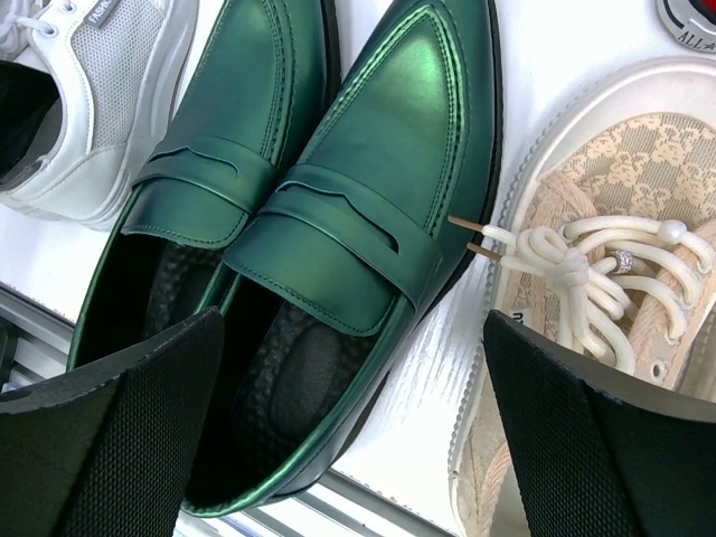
Operator: For this image, determine the depth of the point at (421, 340). (Unit: cm) Number only.
Robot: 26.0
Operator: For this image, determine the depth of the point at (510, 224). (Unit: cm) Number only.
Robot: 20.4
Operator: For this image, determine the depth of the point at (427, 141). (Unit: cm) Number only.
Robot: 20.4
